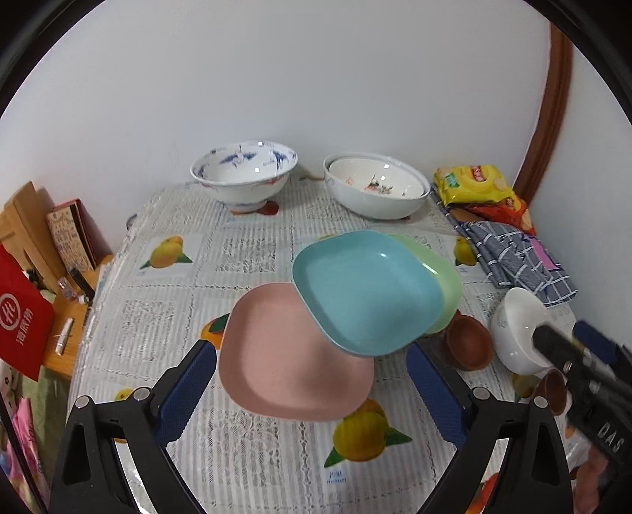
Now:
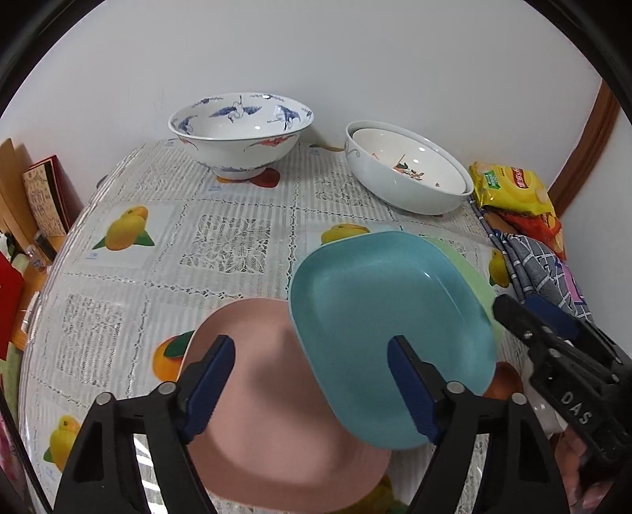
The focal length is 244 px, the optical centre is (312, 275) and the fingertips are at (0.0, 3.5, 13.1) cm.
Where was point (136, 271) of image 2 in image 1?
[182, 279]
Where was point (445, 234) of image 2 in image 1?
[412, 231]
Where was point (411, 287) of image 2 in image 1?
[374, 266]
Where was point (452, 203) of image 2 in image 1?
[412, 206]
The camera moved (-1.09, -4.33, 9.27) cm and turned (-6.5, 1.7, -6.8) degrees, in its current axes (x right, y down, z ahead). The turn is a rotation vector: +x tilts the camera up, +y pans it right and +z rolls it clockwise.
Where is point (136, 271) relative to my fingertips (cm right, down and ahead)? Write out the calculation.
Same point in image 1: (182, 279)
Lens distortion: too large to triangulate
Estimated depth ≈ 18.9 cm
Right of the camera ≈ -16.8 cm
Down from the camera ≈ -0.4 cm
From the fingertips = (right, down, depth) - fingertips = (-16.8, -0.4, 18.9) - (0.0, 3.5, 13.1) = (-16.8, -3.9, 5.8) cm
Between the fingers? no
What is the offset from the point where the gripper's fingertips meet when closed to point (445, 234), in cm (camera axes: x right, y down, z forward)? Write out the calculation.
Same point in image 1: (412, 231)
Lens distortion: too large to triangulate
Estimated depth ≈ 28.5 cm
Right of the camera ≈ 17.7 cm
Down from the camera ≈ -5.4 cm
From the fingertips = (right, down, depth) - fingertips = (17.7, -5.4, 28.5) - (0.0, 3.5, 13.1) = (17.7, -8.9, 15.4) cm
Between the fingers? no
